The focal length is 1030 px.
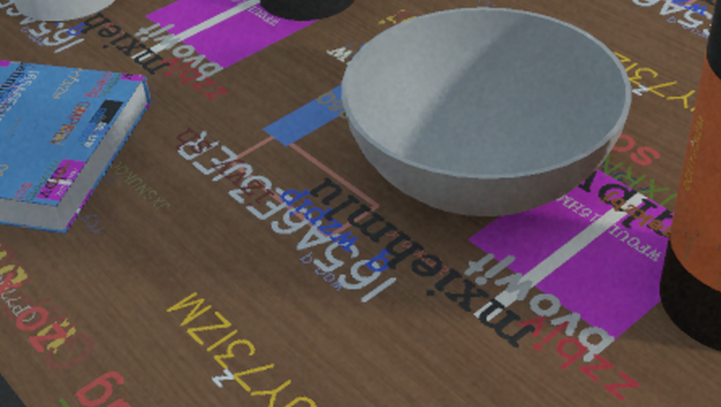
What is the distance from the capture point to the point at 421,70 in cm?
64.9

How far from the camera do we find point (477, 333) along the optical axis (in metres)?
0.532

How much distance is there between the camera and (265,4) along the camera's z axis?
0.766m

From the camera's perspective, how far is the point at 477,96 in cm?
65.6

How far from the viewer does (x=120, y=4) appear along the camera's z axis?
31.10 inches

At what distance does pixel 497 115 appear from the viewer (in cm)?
65.2

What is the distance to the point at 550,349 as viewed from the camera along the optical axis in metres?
0.522

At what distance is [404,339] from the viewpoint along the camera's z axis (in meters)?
0.531

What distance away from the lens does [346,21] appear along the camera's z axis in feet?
2.475

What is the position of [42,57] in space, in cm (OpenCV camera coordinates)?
(-23.2, -10.7, 74.1)

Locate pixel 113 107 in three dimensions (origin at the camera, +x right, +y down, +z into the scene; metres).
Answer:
(-0.158, -0.062, 0.652)
